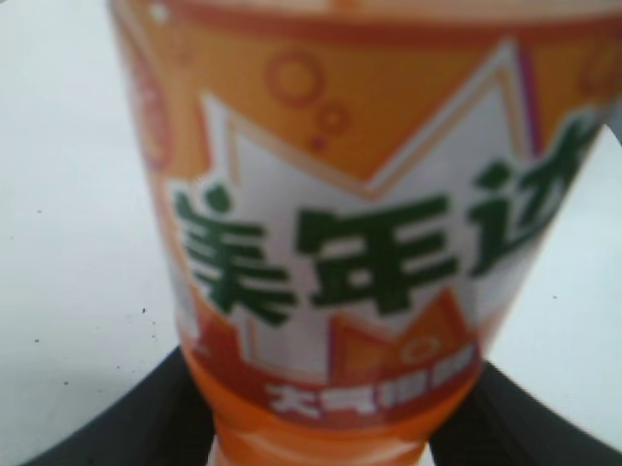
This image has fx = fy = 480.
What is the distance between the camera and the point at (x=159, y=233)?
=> 24.7cm
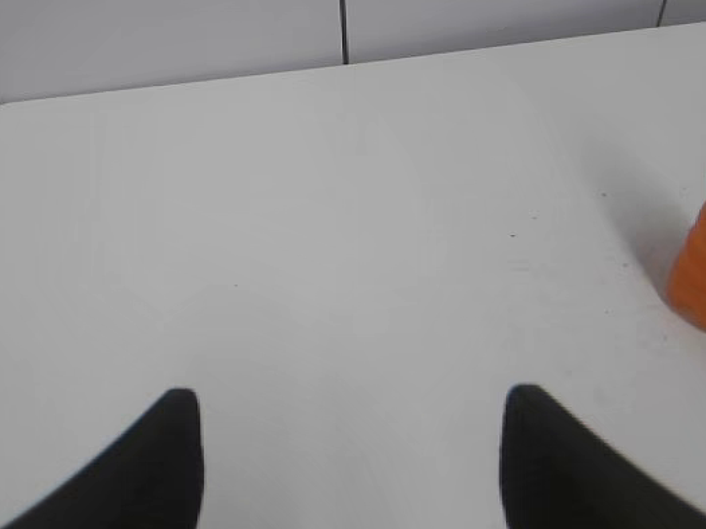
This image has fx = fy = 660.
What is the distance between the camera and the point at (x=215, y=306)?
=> 48.0cm
